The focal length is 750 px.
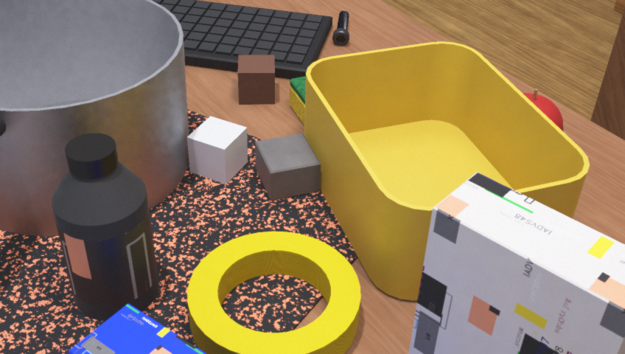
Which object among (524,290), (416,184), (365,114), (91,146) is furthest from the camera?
(365,114)

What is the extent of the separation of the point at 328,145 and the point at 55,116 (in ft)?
0.664

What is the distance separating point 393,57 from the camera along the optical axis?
2.154 feet

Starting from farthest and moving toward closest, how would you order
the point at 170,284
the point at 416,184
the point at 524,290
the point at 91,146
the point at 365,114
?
the point at 365,114 > the point at 416,184 > the point at 170,284 > the point at 91,146 > the point at 524,290

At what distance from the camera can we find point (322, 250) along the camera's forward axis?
1.757ft

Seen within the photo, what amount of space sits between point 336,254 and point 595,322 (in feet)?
0.800

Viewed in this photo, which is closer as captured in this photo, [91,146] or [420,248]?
[91,146]

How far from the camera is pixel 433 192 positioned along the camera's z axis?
62.5 centimetres

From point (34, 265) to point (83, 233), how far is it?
0.113 m

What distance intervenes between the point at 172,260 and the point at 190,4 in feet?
1.339

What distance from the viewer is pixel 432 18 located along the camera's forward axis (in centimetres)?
234.5

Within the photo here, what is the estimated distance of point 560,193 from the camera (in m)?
0.513

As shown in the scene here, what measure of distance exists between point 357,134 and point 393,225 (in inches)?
8.02

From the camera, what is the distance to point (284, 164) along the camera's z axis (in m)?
0.604

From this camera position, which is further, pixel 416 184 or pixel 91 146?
pixel 416 184

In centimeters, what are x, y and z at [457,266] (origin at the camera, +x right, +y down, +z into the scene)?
(6.8, 4.2, 35.2)

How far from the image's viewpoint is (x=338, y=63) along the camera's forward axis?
0.641 meters

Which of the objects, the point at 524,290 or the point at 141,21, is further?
the point at 141,21

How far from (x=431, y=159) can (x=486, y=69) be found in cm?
9.0

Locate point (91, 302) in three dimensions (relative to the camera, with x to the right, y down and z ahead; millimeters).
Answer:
(-147, 83, 499)

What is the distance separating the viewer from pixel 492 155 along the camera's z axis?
0.654 meters

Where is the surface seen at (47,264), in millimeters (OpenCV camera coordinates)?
(-194, 64, 550)

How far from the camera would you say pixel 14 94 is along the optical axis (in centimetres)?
68.5
